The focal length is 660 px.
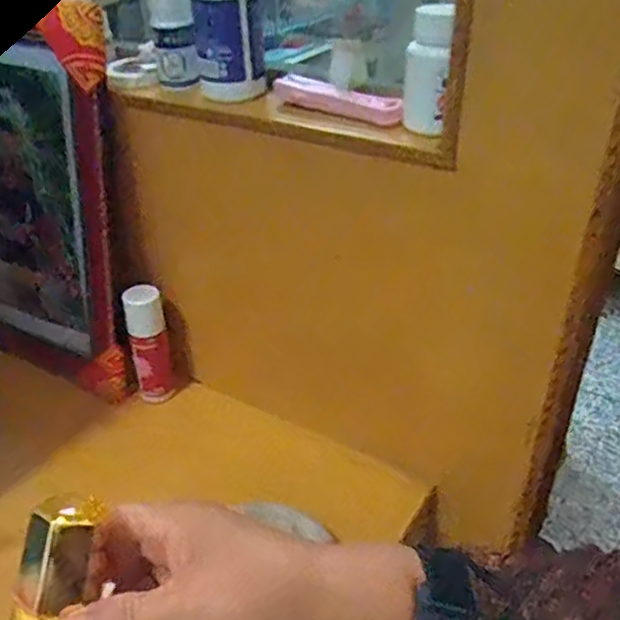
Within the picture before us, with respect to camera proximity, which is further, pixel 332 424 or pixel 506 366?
pixel 332 424

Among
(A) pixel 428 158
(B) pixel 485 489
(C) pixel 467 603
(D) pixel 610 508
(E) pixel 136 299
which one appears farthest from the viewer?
(D) pixel 610 508

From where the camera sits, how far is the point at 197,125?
52.5 cm

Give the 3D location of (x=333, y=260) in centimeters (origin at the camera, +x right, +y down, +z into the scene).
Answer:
(1.9, -4.0, 53.4)

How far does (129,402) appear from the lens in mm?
643

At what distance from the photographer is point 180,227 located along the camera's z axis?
0.592m

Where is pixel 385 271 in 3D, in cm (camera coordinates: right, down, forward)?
(5.8, -2.9, 50.6)

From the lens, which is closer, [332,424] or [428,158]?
[428,158]

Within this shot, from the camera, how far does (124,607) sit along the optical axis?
11.72 inches

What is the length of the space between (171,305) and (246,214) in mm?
138

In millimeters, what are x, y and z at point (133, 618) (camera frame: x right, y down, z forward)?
(-79, 138, 295)

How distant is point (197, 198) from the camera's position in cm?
56.8

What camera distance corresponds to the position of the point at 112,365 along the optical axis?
2.075 ft

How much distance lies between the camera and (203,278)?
1.998 feet

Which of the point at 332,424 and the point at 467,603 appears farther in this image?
the point at 332,424

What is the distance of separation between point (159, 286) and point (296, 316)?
0.464ft

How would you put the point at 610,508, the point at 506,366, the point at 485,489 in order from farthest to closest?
the point at 610,508, the point at 485,489, the point at 506,366

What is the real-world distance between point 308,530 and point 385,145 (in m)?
0.277

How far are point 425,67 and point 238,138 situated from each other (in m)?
0.160

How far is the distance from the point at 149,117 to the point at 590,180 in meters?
0.343

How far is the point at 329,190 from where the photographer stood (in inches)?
19.47

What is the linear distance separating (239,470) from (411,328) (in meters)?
0.241

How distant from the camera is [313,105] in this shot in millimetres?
476
